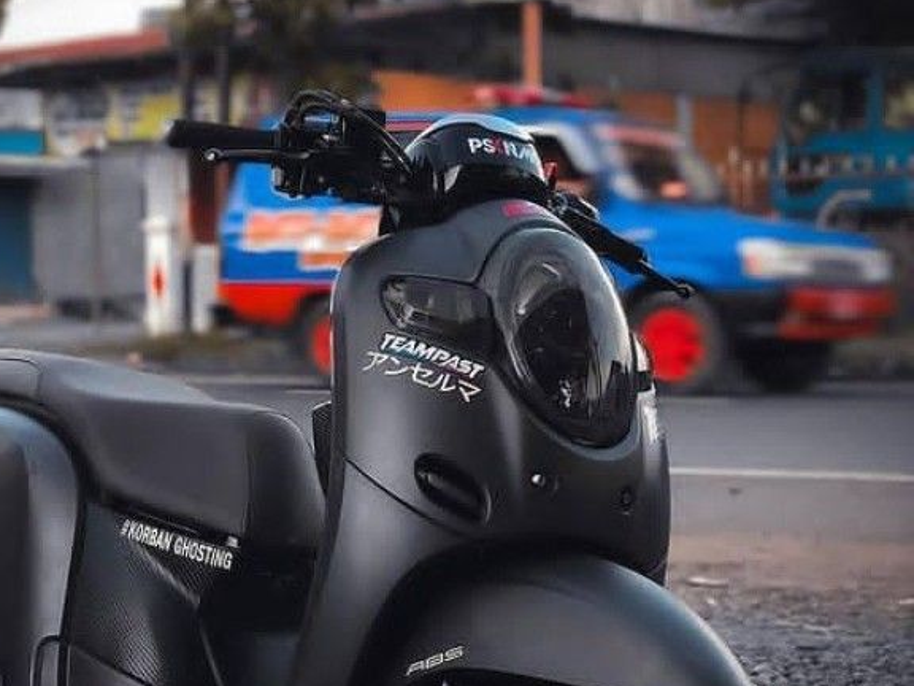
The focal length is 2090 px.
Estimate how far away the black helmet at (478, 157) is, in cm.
291.4
